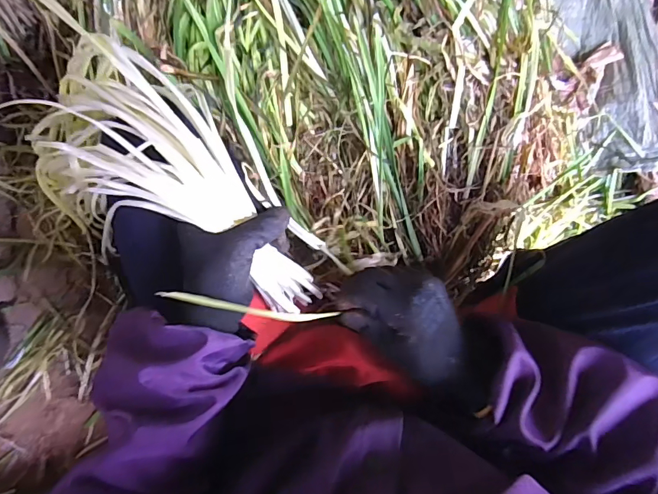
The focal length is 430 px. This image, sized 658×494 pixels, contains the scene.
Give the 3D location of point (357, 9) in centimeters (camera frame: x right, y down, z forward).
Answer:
(3.3, -25.1, 44.6)

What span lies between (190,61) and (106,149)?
16.7cm

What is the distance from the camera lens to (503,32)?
0.447 m

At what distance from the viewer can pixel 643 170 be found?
66.1 centimetres

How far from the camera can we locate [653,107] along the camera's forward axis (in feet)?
2.139

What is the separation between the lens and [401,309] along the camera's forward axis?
33.0cm

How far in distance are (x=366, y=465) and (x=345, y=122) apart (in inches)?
12.98

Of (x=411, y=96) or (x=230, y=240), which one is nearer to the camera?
(x=230, y=240)

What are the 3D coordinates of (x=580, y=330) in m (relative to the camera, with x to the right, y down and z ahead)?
(0.221, 0.072, 0.362)

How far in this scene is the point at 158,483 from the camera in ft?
1.018

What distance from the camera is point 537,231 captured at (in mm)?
671

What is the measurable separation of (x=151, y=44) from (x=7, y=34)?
0.857 feet

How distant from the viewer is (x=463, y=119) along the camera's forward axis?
45.4 centimetres

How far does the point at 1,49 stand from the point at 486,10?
0.617m

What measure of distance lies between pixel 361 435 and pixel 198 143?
0.260m

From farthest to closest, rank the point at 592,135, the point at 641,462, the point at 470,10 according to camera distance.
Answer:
the point at 592,135 > the point at 470,10 > the point at 641,462

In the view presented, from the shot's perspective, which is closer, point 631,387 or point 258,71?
point 631,387

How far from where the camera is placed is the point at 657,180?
0.666 metres

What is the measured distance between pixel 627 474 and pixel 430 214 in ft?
0.936

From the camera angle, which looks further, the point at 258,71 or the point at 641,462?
the point at 258,71

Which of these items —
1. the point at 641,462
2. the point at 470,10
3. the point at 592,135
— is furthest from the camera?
the point at 592,135

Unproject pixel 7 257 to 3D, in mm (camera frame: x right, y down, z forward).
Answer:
(-475, 14, 675)

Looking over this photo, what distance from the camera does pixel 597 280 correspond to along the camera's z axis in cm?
36.7
